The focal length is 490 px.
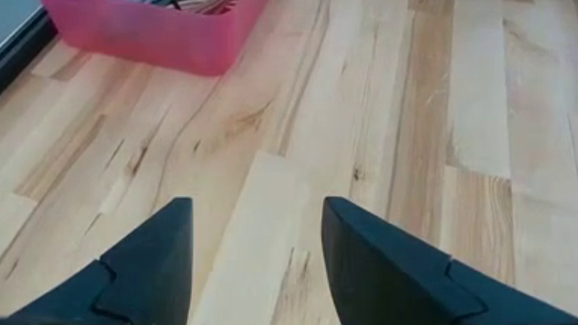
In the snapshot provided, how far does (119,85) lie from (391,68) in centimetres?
23.6

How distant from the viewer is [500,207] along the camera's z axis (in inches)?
13.84

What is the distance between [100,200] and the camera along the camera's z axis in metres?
0.330

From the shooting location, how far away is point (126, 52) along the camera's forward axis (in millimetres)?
417

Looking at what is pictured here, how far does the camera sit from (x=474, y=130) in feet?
1.300

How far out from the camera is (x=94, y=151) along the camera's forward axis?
0.358m

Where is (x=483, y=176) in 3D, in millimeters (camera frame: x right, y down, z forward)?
(135, 9, 368)

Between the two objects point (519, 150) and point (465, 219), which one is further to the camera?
point (519, 150)

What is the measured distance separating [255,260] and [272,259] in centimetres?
1.1

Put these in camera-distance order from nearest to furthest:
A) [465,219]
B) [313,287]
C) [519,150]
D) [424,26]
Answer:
[313,287] < [465,219] < [519,150] < [424,26]

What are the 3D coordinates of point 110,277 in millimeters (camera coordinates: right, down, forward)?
(-25, 16, 66)

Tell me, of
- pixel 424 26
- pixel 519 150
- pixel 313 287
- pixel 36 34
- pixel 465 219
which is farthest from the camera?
pixel 424 26

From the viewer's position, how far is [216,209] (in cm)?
33.3

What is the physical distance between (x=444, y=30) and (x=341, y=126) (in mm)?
165

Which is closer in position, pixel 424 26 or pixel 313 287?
pixel 313 287

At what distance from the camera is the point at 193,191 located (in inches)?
13.43

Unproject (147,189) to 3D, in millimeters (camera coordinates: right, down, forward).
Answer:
(-101, 19, 339)

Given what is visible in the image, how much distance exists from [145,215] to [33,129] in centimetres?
13.1

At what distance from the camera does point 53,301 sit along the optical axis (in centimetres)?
5.9

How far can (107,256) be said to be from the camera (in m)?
0.073

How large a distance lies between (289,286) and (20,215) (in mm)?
189

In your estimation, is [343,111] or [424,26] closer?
[343,111]

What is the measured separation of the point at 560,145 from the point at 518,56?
0.104 m
